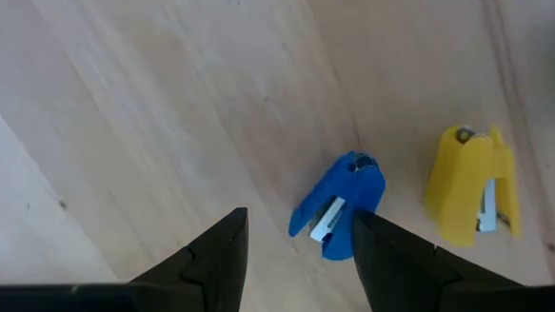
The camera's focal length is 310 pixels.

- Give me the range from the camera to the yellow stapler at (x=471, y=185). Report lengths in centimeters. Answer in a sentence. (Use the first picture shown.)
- Seen from the camera, the yellow stapler at (x=471, y=185) lies at a depth of 9.8 centimeters.
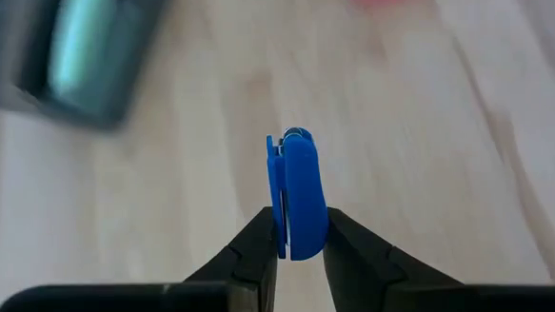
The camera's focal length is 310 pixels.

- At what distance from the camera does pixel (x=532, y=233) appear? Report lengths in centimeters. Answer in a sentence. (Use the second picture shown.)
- The camera sees pixel (x=532, y=233) at a depth of 18.9 centimeters.
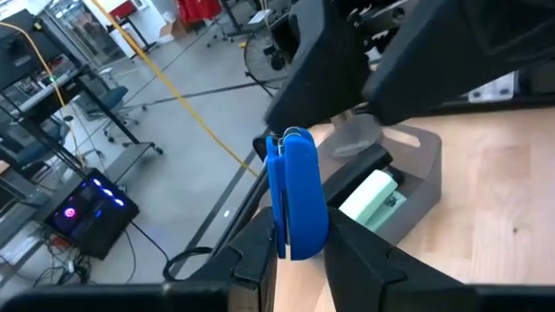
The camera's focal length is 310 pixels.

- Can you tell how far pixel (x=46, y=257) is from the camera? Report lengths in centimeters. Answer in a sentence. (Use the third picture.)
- The photo places pixel (x=46, y=257) at a depth of 232.8 centimeters.
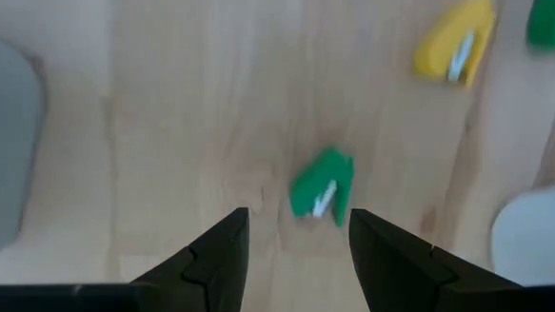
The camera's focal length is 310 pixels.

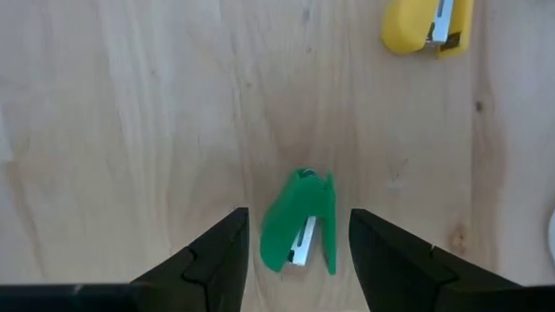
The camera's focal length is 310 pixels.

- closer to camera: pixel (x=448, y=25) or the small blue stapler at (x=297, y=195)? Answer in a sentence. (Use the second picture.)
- Of pixel (x=448, y=25) and the small blue stapler at (x=297, y=195), the one in front from the camera's view is the small blue stapler at (x=297, y=195).
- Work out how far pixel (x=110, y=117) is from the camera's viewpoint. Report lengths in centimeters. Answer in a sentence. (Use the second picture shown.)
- Pixel (x=110, y=117) has a depth from the camera of 27.8 centimeters.
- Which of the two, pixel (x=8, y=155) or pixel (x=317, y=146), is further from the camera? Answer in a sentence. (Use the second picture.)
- Given pixel (x=8, y=155) and pixel (x=317, y=146), the farther one from the lens is pixel (x=8, y=155).
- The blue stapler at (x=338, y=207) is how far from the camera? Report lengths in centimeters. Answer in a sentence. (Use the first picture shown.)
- Relative to the camera, the blue stapler at (x=338, y=207) sits at a depth of 10.9 centimeters.
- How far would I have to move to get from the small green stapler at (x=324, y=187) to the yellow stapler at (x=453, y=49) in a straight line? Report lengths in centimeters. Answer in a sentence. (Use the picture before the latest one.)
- Going straight from the small green stapler at (x=324, y=187) to the yellow stapler at (x=453, y=49) covers 8.7 centimeters.
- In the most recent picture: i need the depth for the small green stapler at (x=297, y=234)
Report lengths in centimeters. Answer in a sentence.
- Relative to the camera, the small green stapler at (x=297, y=234) sits at a depth of 11.8 centimeters.
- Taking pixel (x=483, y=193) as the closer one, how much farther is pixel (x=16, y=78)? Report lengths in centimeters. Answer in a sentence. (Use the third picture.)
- From the camera, pixel (x=16, y=78) is more distant than pixel (x=483, y=193) by 167.7 centimeters.
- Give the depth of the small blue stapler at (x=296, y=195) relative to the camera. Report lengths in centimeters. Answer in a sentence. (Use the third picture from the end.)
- The range from the camera to the small blue stapler at (x=296, y=195) is 8.6 centimeters.
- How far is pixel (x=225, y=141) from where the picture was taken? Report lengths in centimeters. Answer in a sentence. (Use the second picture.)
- The estimated depth of pixel (x=225, y=141) from the camera is 26.3 centimeters.
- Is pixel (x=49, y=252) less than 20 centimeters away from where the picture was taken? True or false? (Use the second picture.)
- false
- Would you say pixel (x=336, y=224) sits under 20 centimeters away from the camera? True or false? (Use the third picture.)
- true
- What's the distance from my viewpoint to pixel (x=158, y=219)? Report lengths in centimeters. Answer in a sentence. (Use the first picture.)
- The distance between the lens and pixel (x=158, y=219) is 14.0 centimeters.
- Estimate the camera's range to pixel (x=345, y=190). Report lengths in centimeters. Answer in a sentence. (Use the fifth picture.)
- The photo places pixel (x=345, y=190) at a depth of 12.7 centimeters.
